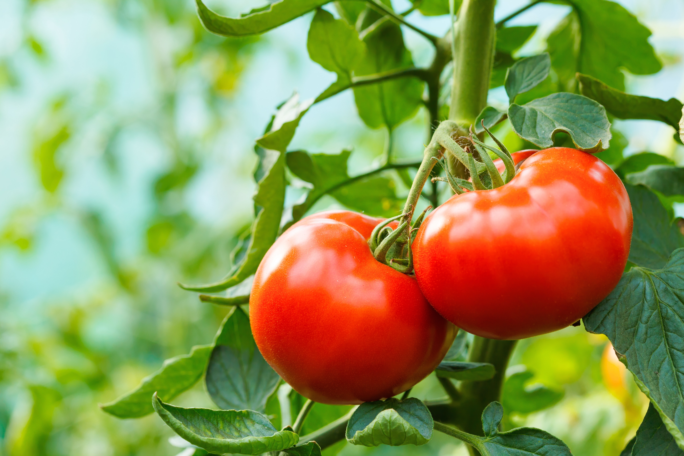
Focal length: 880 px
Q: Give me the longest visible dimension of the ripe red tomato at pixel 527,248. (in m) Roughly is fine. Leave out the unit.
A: 0.08
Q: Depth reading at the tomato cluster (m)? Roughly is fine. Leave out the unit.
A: 0.31
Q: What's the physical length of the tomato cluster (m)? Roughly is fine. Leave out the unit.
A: 0.14
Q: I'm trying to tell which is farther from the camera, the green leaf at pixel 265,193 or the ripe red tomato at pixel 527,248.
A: green leaf
